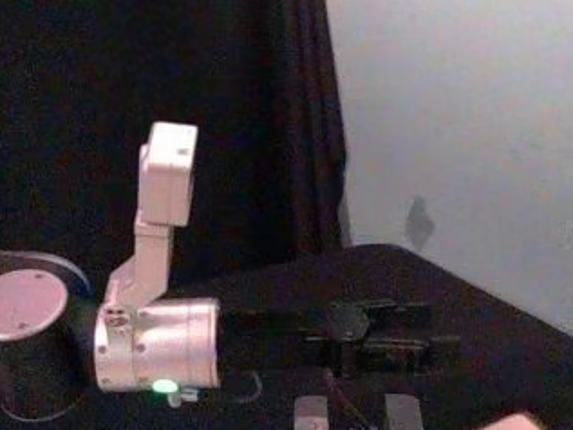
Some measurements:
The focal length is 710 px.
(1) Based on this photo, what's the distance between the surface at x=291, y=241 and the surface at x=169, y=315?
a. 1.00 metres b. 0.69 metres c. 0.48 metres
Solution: b. 0.69 metres
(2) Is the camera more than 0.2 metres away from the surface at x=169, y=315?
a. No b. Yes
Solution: b. Yes
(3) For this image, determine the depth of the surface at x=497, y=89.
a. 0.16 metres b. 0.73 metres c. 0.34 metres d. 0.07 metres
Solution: b. 0.73 metres
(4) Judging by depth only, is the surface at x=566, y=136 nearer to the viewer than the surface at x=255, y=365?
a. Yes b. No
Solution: b. No
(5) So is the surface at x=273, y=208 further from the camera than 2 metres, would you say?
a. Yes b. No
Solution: b. No
